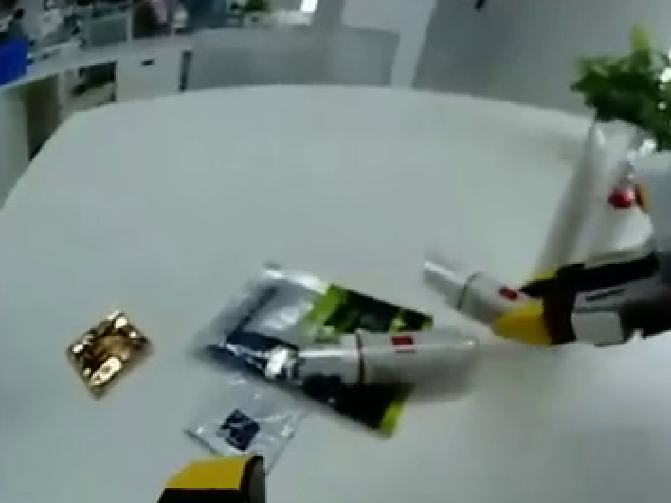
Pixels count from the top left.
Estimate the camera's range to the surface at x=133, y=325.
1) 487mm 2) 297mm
2)
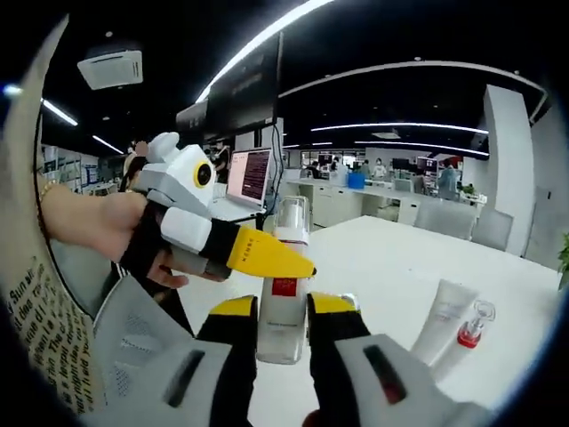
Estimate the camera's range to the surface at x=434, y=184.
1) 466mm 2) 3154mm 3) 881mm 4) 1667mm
2)
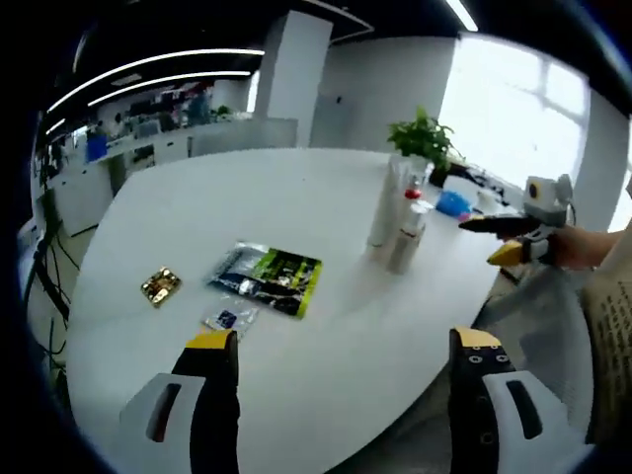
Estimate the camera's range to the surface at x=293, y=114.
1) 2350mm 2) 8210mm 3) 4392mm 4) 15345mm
1)
